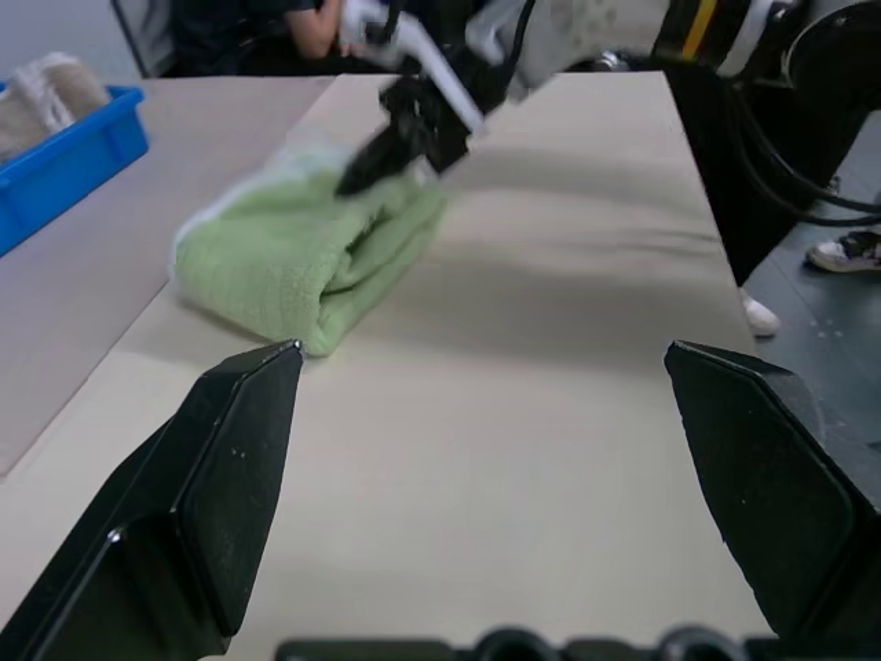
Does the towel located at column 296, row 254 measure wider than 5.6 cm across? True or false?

true

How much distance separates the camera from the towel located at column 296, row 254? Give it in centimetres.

30.5

